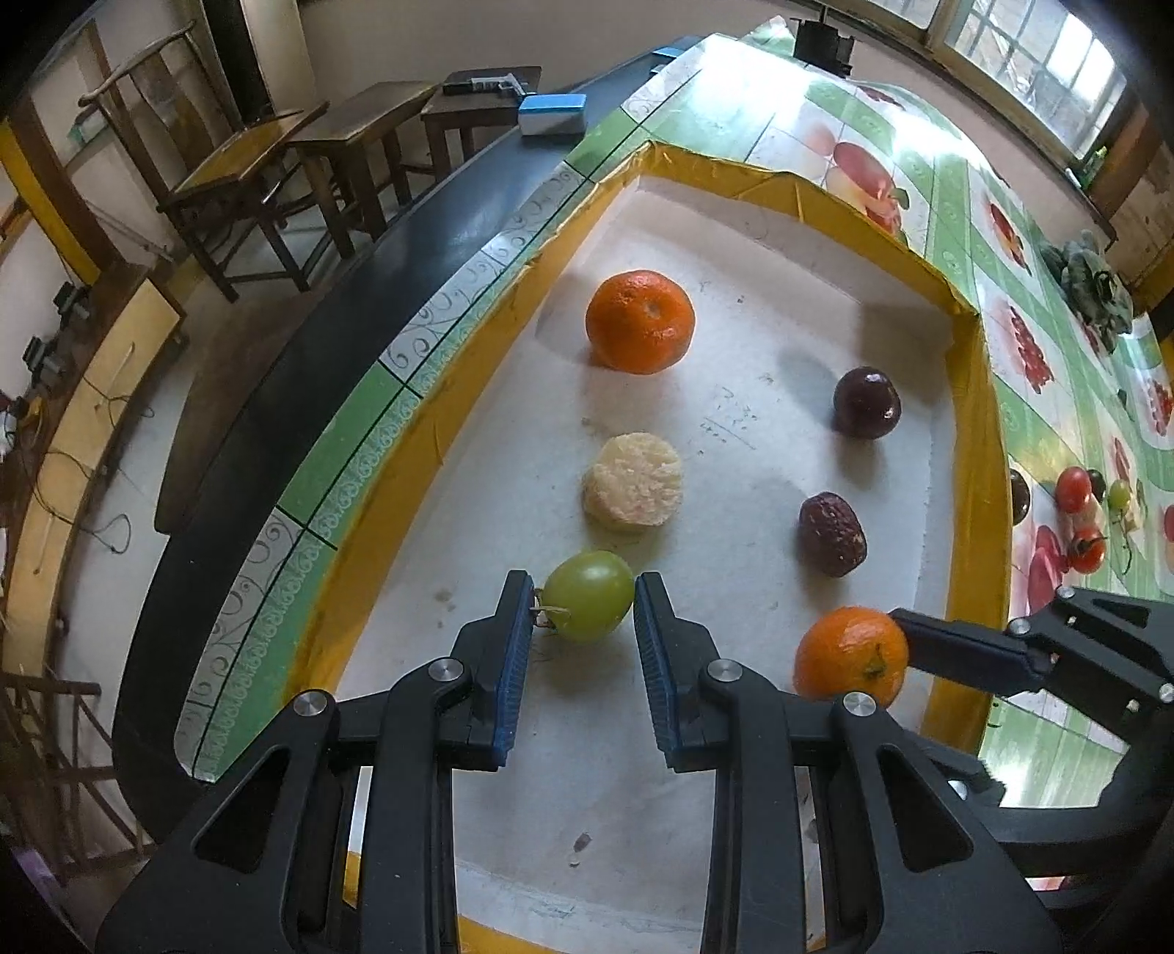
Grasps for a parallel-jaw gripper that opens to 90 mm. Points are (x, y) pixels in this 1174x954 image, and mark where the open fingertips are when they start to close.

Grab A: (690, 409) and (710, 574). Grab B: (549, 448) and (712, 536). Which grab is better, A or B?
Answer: B

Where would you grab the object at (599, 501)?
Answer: [[567, 443], [697, 534]]

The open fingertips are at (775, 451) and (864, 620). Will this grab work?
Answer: Yes

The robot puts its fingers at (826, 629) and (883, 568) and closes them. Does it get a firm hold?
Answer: No

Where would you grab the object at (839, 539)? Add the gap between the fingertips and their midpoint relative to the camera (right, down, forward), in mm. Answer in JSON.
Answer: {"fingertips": [[782, 563], [859, 514]], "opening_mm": 42, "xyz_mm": [86, 21, 144]}

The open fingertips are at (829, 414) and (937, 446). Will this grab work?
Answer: No

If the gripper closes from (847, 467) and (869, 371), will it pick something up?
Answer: Yes

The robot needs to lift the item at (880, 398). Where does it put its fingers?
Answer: [[791, 426], [907, 402]]

